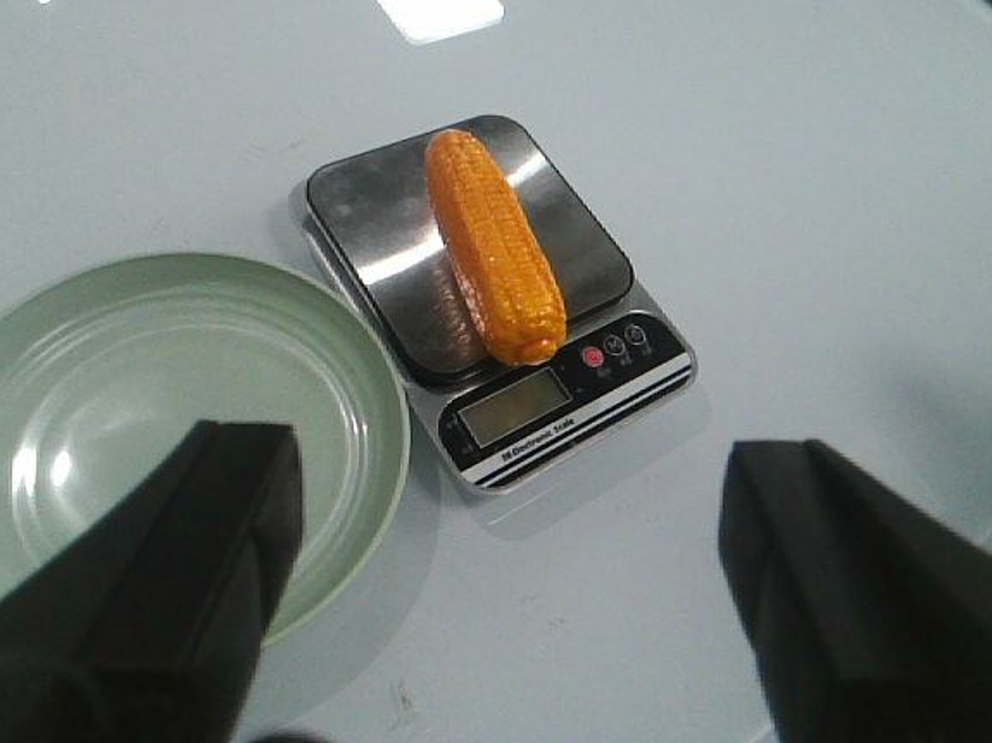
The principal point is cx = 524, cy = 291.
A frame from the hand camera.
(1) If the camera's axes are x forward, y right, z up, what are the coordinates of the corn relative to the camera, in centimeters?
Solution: (38.5, -1.0, 1.0)
